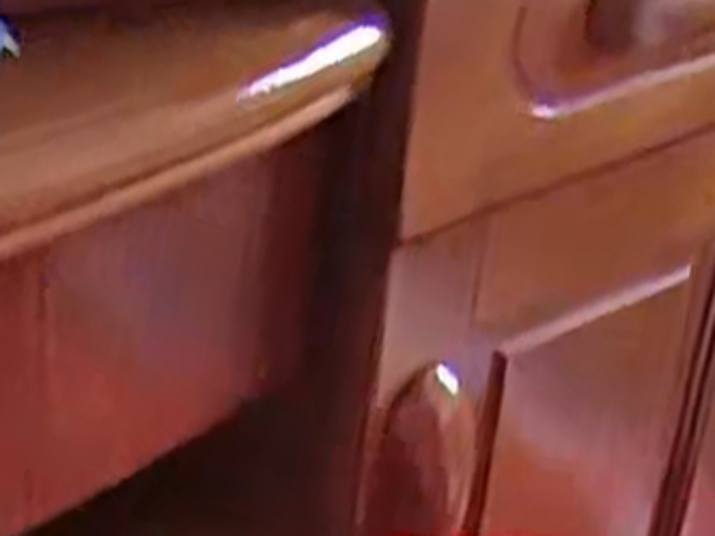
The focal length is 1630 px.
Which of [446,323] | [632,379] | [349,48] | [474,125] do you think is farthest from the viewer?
[632,379]

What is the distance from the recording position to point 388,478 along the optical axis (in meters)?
0.698

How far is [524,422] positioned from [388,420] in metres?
0.311

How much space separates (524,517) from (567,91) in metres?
0.431

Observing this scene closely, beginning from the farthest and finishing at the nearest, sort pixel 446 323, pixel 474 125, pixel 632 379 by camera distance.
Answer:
1. pixel 632 379
2. pixel 446 323
3. pixel 474 125

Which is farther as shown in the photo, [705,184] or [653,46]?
[705,184]

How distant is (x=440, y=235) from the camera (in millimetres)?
639

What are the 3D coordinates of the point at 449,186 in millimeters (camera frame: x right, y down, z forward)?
(35, -32, 634)

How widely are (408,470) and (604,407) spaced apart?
11.48 inches

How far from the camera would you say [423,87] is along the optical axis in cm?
59.7

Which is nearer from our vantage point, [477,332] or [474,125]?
[474,125]

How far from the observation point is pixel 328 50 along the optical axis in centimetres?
54.8

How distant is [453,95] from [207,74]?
0.107 metres

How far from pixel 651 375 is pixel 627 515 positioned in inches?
4.64

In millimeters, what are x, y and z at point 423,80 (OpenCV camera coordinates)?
(24, -68, 596)

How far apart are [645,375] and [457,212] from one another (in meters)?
0.340

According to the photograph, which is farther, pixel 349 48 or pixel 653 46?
pixel 653 46

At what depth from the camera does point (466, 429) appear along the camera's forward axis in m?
0.703

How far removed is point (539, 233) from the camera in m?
0.687

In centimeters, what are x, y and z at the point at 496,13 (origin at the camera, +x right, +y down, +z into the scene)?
(5.1, -9.3, 59.7)

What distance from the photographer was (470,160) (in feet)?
2.079

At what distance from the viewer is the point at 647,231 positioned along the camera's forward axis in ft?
2.414

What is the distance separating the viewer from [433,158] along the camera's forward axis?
62.2cm
